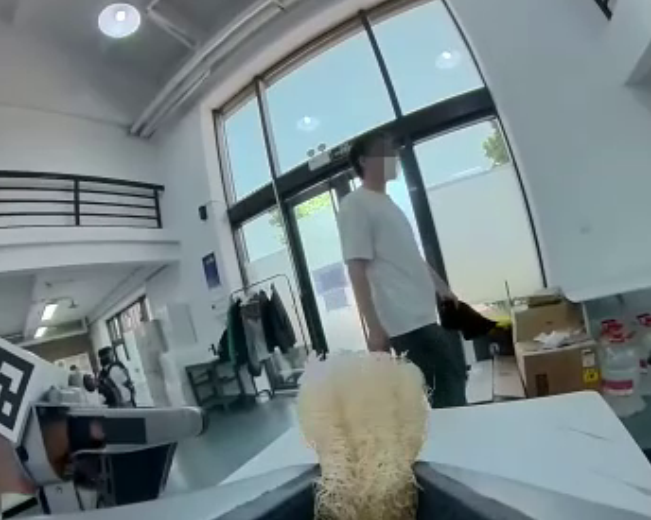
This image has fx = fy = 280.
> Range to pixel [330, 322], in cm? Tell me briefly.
Maybe 325 centimetres.
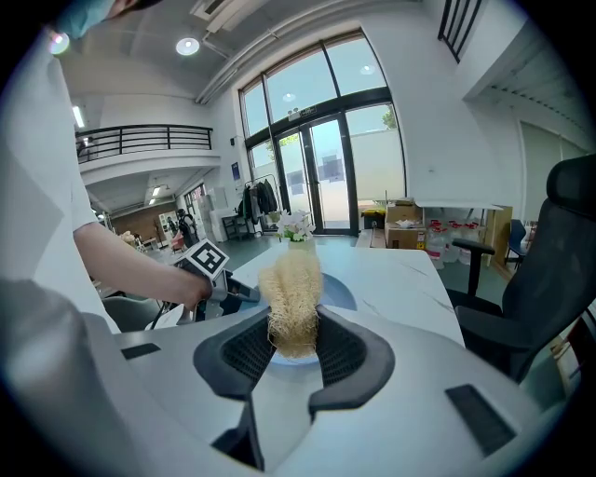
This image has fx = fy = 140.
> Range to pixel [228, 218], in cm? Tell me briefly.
Maybe 381 centimetres.
